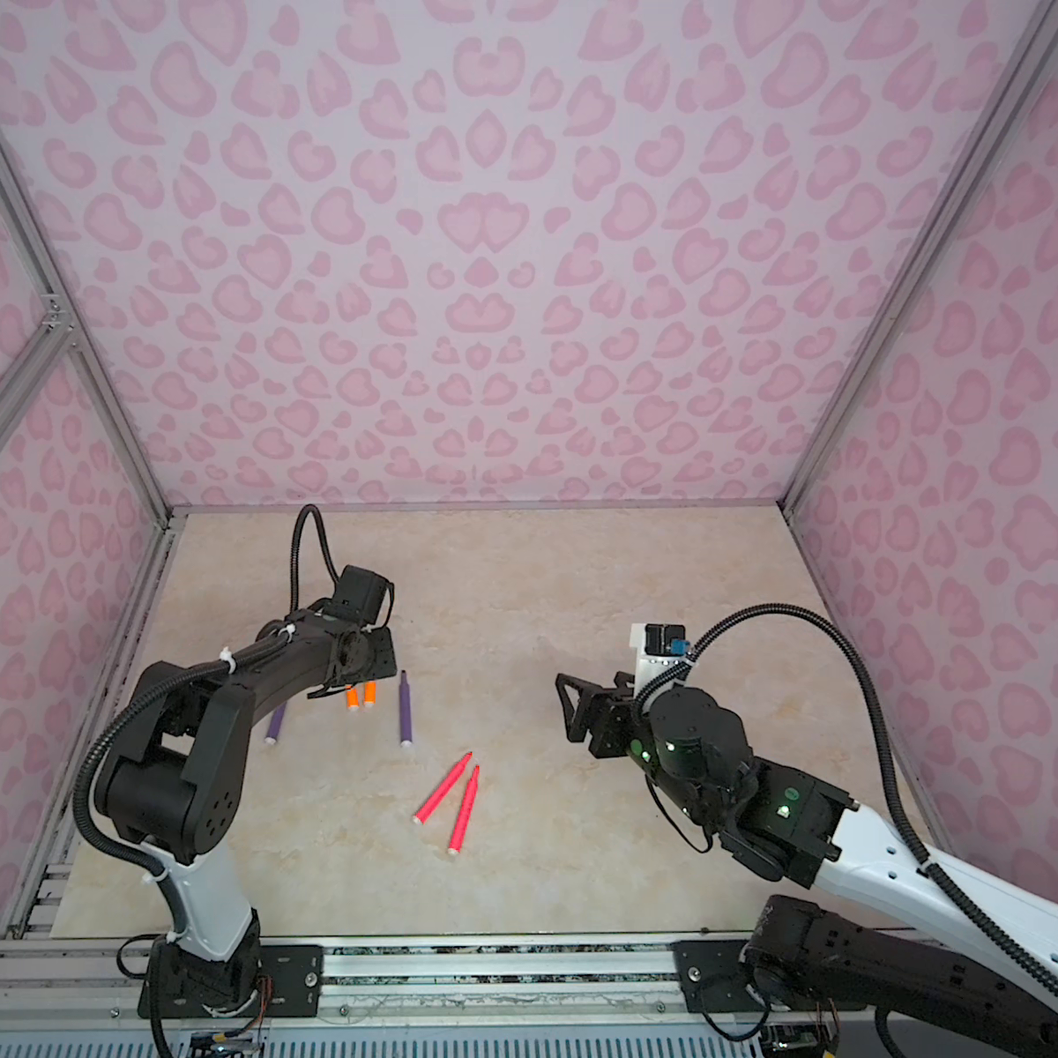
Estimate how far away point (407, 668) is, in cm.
101.4
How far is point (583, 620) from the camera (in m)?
1.07
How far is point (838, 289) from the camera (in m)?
0.95
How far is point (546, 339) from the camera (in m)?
1.01
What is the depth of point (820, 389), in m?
1.08
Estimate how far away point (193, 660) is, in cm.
103.1
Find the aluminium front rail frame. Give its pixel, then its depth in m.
(516, 998), 0.739 m
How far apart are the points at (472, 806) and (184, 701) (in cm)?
46.9
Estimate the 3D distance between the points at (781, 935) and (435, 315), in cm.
88.1
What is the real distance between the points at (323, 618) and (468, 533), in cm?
52.3
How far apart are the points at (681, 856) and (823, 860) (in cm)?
37.3
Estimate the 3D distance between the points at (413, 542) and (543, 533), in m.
0.24
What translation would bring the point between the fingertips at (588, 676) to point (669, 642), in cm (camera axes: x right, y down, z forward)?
5.3, -5.3, -11.7
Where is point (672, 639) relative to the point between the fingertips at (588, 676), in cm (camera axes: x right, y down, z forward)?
5.6, -5.6, -11.6
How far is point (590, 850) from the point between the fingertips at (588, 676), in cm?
25.4
